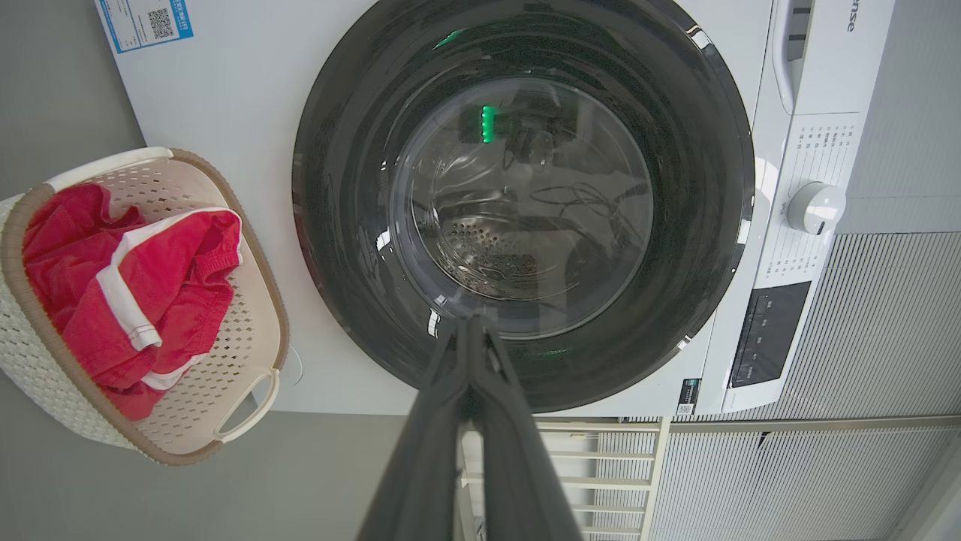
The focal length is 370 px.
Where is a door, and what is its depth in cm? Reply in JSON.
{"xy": [525, 204], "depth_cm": 45.5}
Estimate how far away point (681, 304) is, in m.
0.421
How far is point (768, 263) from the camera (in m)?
0.450
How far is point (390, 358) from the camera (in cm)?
48.2
